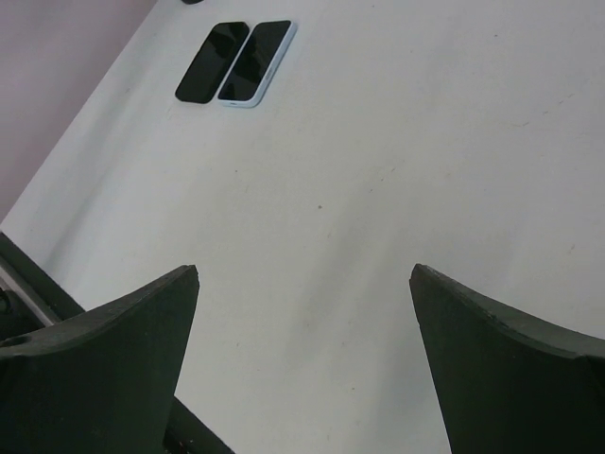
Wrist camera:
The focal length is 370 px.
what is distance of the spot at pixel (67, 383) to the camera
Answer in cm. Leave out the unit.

6.9

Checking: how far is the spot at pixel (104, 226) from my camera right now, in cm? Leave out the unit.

53.9

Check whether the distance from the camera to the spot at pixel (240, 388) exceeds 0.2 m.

yes

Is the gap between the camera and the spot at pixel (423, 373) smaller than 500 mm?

yes

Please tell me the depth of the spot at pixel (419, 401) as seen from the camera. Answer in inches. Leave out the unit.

11.6

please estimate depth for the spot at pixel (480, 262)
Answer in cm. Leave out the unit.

31.6

